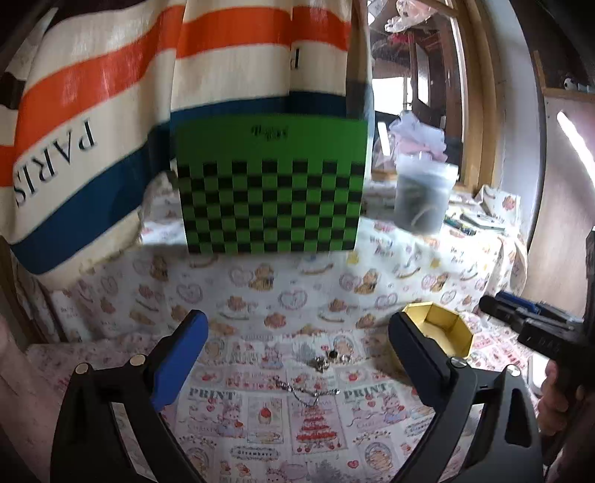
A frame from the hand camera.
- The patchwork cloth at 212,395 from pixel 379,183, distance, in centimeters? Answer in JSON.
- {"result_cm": 40}
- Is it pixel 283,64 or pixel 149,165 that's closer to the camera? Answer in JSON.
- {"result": "pixel 149,165"}
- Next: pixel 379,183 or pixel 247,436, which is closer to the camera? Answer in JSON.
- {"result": "pixel 247,436"}
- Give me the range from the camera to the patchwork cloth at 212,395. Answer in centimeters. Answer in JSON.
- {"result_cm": 20}
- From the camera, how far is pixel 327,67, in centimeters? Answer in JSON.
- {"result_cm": 23}
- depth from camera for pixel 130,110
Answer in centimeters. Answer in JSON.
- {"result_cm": 17}
